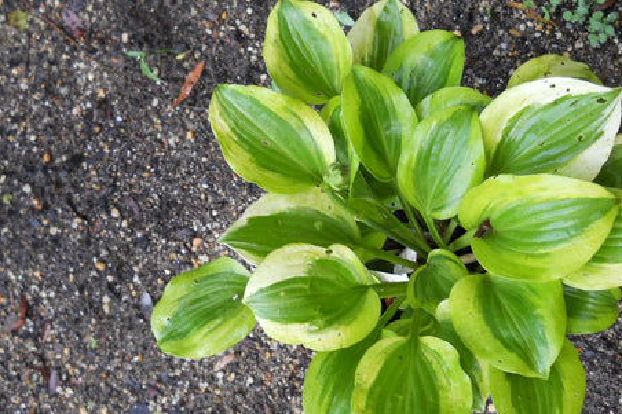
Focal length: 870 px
gripper aperture needed for the green leaf near (537,224) (centimetres)? Answer: 4.5 cm
I'm about to grab the white-centered leaf near (552,128). How wide is it (centimetres)? Answer: 4.4 cm
Let me know the length of the green leaf near (537,224). Report lengths in centimetres. Answer: 6.5 cm
Along the viewing direction, how far away is the white-centered leaf near (552,128) (centimetres)? Answer: 40.3 cm
How far does the green leaf near (537,224) lie from the point of view of this shot (centimetres)? Answer: 37.8 cm
